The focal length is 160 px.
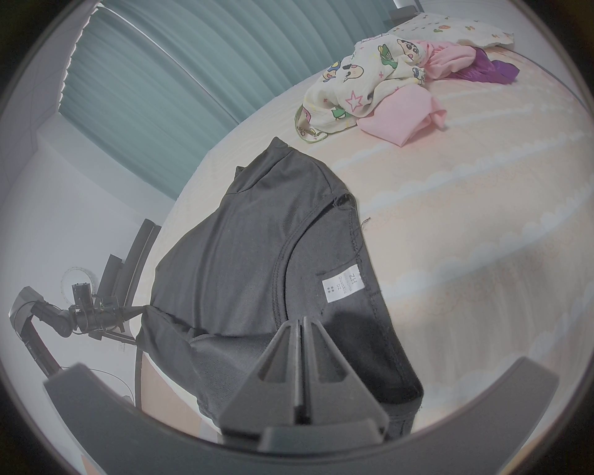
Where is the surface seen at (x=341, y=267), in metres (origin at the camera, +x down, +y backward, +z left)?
(0.023, -0.126, -0.036)

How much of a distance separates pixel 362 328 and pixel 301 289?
59 millimetres

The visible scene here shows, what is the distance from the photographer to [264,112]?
709 mm

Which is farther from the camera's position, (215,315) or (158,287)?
(158,287)

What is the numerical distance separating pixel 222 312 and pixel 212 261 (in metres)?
0.094

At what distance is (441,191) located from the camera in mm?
105

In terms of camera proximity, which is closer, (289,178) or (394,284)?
(394,284)

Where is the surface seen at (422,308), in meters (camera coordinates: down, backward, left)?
(0.046, -0.083, -0.082)

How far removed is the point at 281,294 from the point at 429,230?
0.134 m

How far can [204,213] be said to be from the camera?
37.9 centimetres

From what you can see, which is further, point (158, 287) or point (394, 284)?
point (158, 287)

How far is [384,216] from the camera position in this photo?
127 millimetres

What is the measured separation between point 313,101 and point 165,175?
2464mm

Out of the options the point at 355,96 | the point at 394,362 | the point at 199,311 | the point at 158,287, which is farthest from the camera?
the point at 158,287

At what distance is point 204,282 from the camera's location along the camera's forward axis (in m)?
0.225

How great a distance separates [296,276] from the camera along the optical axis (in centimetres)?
14.4

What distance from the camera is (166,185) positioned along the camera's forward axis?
6.142 feet

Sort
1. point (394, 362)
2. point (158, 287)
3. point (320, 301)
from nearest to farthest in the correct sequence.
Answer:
point (394, 362) → point (320, 301) → point (158, 287)

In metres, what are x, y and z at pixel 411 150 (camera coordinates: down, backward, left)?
(-0.094, -0.137, -0.124)

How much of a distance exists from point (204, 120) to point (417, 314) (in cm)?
189.1

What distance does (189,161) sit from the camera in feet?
5.250

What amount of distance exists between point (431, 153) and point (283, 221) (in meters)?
0.179

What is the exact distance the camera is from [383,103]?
0.149 m
